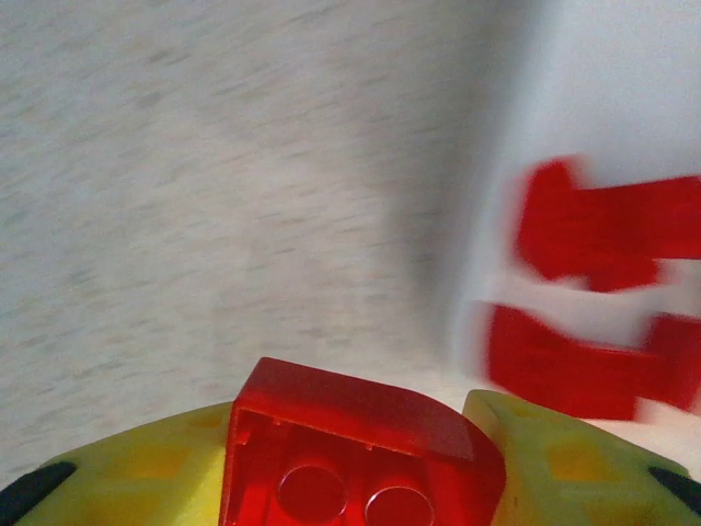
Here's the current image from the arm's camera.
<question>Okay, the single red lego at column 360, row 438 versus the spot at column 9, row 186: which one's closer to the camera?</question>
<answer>the single red lego at column 360, row 438</answer>
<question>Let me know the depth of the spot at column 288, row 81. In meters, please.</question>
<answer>0.180 meters</answer>
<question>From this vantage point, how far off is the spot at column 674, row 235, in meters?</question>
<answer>0.171 meters</answer>
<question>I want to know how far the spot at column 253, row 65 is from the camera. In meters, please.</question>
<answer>0.178 meters</answer>
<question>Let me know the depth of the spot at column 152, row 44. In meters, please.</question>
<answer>0.171 meters</answer>
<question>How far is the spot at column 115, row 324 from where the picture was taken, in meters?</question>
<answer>0.173 meters</answer>
